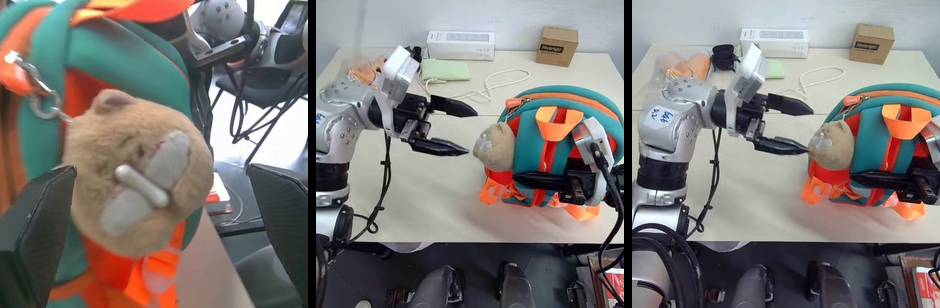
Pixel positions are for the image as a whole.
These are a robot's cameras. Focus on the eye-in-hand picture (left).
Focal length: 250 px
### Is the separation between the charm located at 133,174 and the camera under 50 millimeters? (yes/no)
no

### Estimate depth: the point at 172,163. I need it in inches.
roughly 4.2 inches

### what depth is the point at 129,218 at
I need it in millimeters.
roughly 104 millimeters

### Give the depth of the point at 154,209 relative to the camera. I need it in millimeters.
roughly 107 millimeters

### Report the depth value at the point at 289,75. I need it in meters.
roughly 0.347 meters

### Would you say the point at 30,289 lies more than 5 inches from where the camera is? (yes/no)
no

